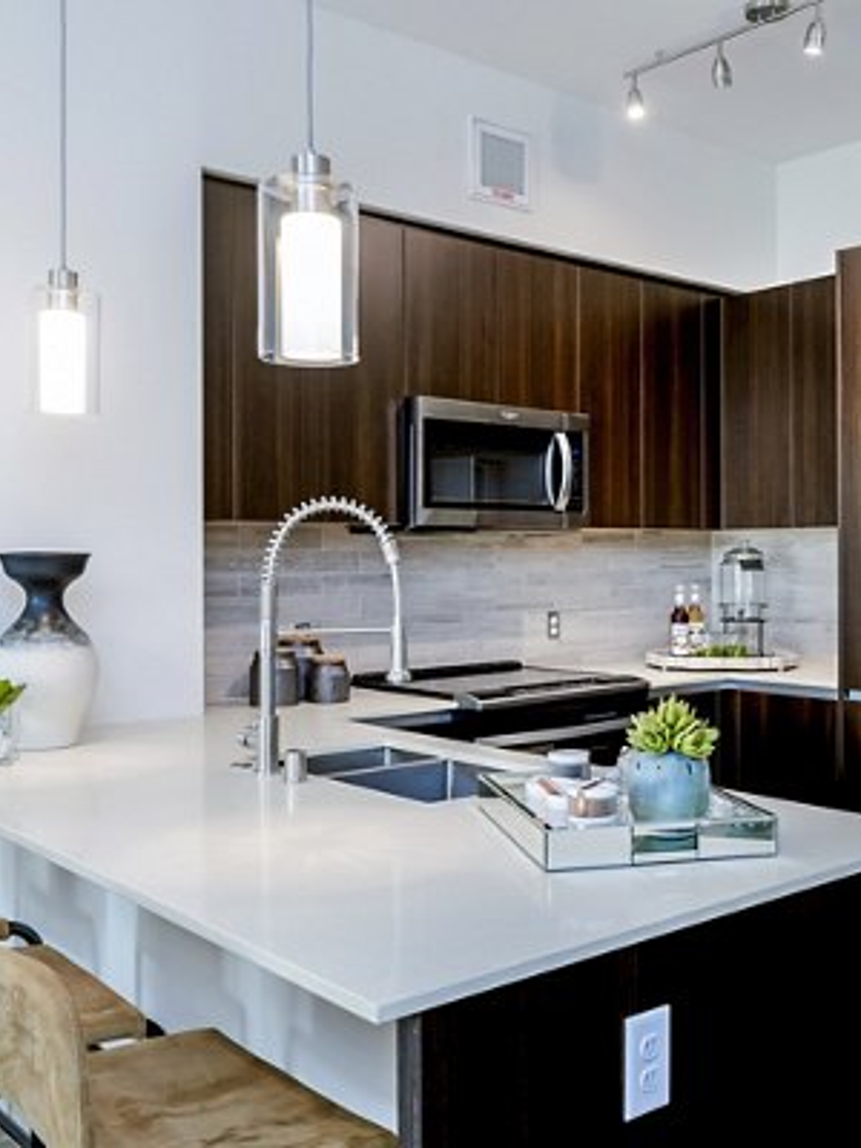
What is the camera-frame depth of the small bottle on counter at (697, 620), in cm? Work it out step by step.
Edge pixels: (695, 582), (698, 649)
Real size across the line of sight ≈ 26.0 cm
Apparent size = sqrt((698 - 695)^2 + (649 - 582)^2) = 67 px
Focal length ≈ 1220 px
Distance = focal length * real size / apparent size = 1220 * 26.0 / 67 = 473.4 cm
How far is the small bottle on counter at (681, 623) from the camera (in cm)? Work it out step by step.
Edge pixels: (680, 584), (680, 654)
Real size across the line of sight ≈ 27.2 cm
Apparent size = 654 - 584 = 70 px
Distance = focal length * real size / apparent size = 1220 * 27.2 / 70 = 474.1 cm
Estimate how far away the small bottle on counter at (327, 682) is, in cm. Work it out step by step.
Edge pixels: (330, 654), (330, 704)
Real size across the line of sight ≈ 14.4 cm
Apparent size = 704 - 654 = 50 px
Distance = focal length * real size / apparent size = 1220 * 14.4 / 50 = 351.4 cm
